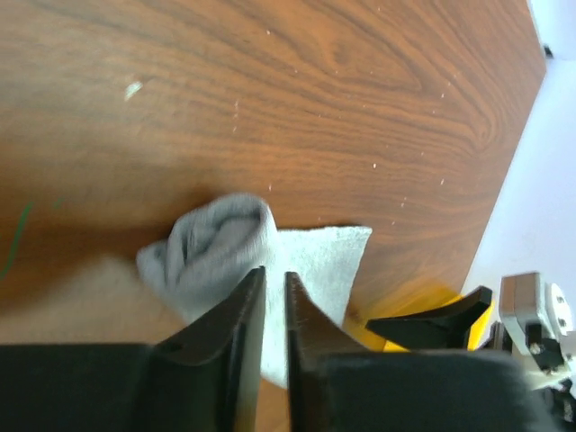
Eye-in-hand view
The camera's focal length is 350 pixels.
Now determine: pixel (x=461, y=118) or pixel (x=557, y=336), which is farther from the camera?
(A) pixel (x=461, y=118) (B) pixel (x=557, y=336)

(A) pixel (x=461, y=118)

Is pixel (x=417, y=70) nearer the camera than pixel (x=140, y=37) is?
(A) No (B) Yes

(A) No

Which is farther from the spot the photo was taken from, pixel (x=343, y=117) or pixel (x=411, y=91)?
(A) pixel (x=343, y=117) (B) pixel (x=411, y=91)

(B) pixel (x=411, y=91)

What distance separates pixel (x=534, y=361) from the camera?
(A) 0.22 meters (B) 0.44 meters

(A) 0.22 meters

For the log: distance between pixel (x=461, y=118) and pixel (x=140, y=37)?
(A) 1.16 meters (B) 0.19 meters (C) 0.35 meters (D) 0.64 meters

(C) 0.35 meters

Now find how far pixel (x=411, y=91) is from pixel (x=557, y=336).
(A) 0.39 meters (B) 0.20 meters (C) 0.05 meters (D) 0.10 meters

(B) 0.20 meters

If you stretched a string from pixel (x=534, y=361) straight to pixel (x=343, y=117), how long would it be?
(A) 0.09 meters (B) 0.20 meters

(B) 0.20 meters

